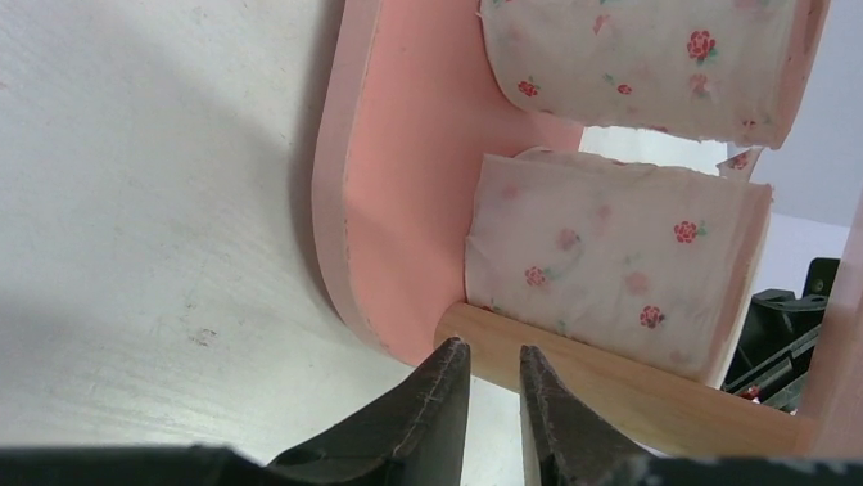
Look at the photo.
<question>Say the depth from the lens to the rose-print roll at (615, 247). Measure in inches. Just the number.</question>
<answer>8.9</answer>
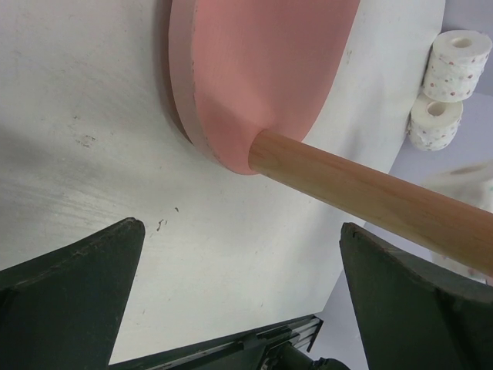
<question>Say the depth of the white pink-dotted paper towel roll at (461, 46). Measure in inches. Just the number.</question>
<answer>28.0</answer>
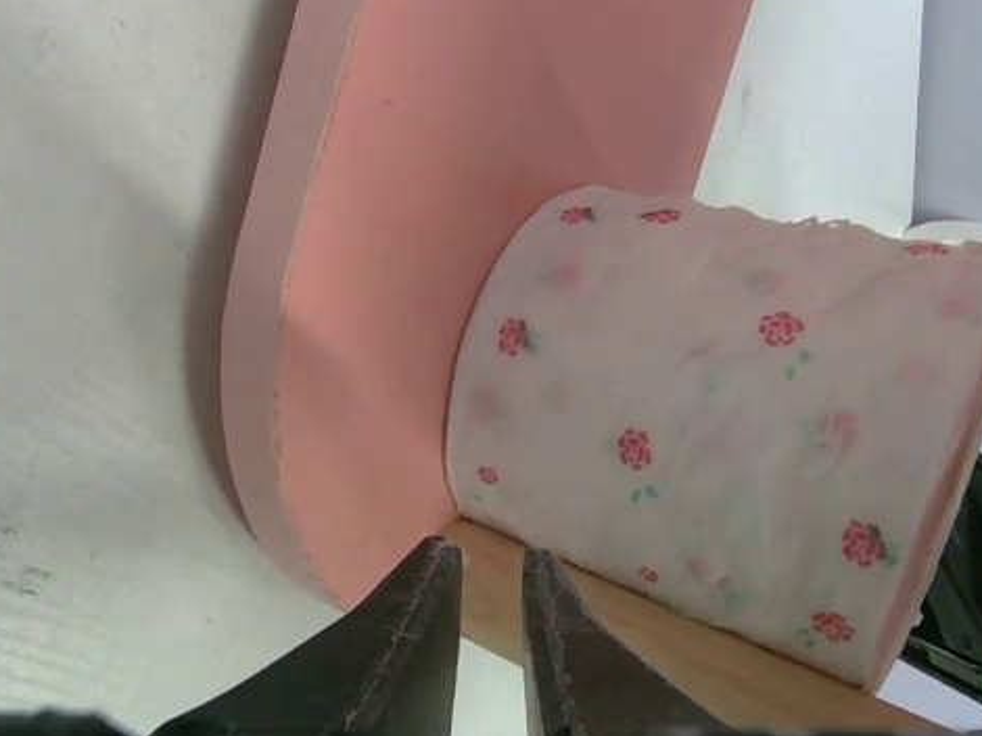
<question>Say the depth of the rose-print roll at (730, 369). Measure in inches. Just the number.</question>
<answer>7.9</answer>
